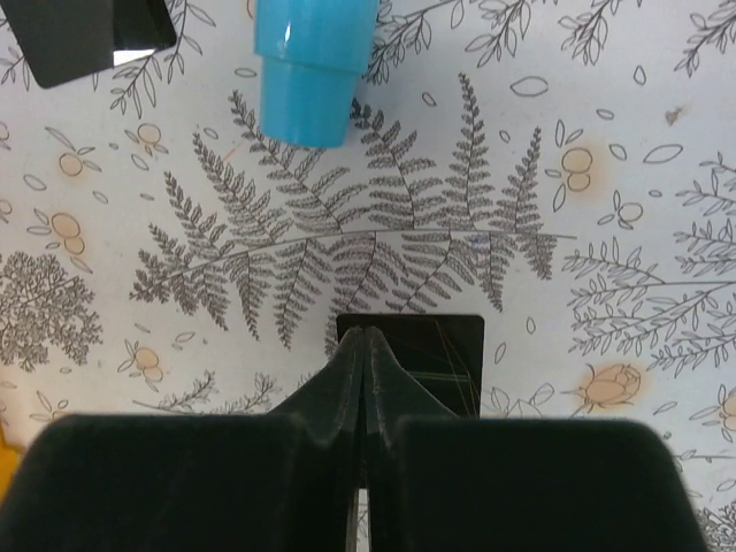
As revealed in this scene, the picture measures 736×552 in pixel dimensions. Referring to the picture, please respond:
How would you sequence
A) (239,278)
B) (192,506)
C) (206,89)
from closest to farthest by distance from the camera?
(192,506) < (206,89) < (239,278)

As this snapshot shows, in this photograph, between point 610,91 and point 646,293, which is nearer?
point 610,91

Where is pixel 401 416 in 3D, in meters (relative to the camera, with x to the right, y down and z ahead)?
(0.006, 0.024, 0.078)

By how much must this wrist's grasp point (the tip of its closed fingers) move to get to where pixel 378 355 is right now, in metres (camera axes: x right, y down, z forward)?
(0.004, 0.000, -0.034)

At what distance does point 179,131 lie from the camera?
150 mm

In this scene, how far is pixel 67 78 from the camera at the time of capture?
14.8cm

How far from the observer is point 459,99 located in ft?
0.45

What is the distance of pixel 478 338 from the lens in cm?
16.4

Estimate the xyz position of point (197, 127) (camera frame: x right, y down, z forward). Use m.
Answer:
(-0.057, -0.051, 0.149)

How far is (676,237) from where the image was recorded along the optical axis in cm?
14.2

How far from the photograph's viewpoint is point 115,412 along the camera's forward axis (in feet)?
0.65

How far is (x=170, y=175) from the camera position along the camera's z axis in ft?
0.51

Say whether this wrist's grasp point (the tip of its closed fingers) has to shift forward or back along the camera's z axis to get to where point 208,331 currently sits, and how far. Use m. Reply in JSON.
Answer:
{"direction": "forward", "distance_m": 0.028}

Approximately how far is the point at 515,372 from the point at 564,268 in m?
0.04

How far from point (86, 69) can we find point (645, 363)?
21.5 centimetres

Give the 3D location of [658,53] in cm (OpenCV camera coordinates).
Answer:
(8.1, -6.4, 12.5)

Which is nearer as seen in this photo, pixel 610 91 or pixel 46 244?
pixel 610 91

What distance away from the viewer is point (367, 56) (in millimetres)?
119

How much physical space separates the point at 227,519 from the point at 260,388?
0.530 ft

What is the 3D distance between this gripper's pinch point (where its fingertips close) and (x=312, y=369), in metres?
0.04

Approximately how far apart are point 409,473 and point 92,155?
169mm

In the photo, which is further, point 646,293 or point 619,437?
point 646,293

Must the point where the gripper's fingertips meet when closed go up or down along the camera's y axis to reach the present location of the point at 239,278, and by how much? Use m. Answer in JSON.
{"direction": "up", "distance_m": 0.020}

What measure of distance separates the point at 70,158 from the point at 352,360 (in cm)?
12.8

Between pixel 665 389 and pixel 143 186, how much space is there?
20.1 centimetres

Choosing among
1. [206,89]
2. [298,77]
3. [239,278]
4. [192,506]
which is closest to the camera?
[192,506]

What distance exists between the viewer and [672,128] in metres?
0.13
